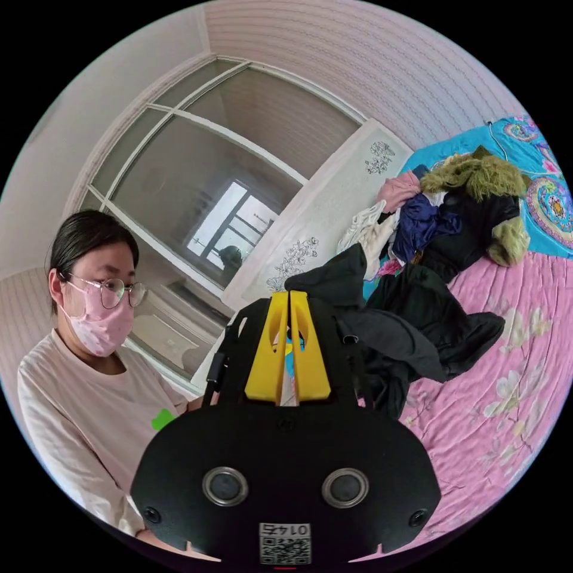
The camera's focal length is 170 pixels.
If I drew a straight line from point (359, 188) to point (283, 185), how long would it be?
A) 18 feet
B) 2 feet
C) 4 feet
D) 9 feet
B
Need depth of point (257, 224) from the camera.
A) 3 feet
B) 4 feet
B
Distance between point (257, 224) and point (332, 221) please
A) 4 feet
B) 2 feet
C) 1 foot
B
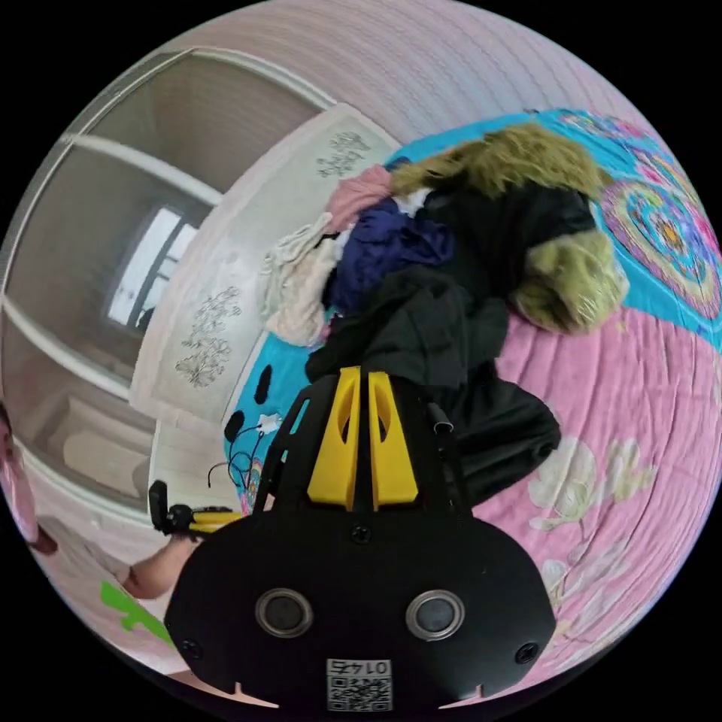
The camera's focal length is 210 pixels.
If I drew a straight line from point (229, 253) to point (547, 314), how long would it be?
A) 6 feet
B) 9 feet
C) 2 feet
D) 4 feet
D
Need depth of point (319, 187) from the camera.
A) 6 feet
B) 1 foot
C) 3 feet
C
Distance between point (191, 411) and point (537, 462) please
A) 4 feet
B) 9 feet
A
